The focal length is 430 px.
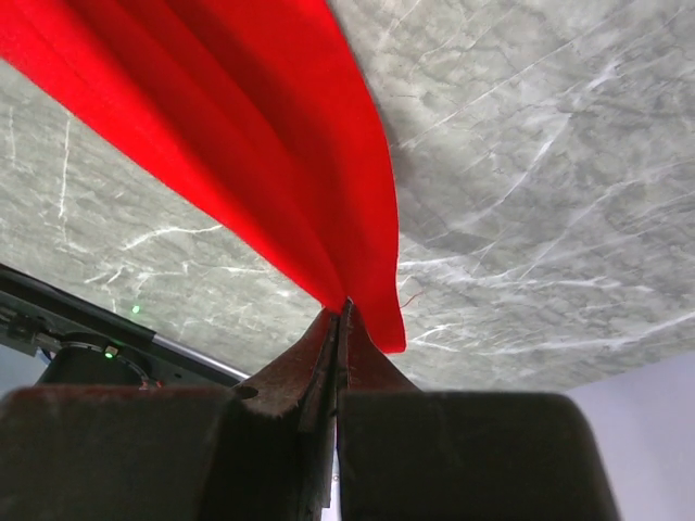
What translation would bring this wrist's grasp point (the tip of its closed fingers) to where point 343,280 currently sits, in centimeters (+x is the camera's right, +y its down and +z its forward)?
(0.0, -1.0, 2.3)

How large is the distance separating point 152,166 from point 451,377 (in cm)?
22.1

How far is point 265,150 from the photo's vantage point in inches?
6.37

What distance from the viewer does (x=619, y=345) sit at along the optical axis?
0.236m

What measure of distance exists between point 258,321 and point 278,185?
130 mm

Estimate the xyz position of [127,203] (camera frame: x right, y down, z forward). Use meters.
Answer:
(-0.113, -0.027, 0.210)

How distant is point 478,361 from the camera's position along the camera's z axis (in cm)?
26.9

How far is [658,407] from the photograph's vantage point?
0.843 ft

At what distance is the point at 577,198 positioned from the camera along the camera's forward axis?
16.8cm

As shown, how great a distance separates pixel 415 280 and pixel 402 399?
0.189 meters

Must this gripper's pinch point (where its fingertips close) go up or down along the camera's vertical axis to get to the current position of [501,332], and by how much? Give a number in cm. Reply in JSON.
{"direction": "down", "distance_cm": 2.4}

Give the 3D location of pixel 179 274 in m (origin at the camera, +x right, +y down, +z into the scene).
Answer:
(-0.102, 0.009, 0.247)

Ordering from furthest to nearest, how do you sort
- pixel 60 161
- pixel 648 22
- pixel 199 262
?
pixel 199 262 > pixel 60 161 > pixel 648 22

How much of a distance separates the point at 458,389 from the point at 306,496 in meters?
0.249

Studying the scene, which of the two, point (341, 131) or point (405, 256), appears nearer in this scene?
point (341, 131)

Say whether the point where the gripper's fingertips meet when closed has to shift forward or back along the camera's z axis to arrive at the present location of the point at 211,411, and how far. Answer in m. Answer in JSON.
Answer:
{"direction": "back", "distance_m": 0.116}

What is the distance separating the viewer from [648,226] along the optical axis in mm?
173

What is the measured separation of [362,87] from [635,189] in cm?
11.1

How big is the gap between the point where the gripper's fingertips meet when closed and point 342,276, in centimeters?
2.6

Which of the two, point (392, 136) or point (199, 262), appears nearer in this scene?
point (392, 136)

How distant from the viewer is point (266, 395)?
0.235 ft

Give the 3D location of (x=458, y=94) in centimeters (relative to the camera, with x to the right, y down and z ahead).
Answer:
(3.5, -5.6, 14.5)

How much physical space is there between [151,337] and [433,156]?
0.254 meters

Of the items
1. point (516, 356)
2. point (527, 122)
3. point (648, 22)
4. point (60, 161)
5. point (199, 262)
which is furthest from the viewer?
point (516, 356)

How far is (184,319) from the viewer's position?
28.5cm

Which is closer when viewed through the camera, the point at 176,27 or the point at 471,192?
the point at 176,27

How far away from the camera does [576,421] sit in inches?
1.28
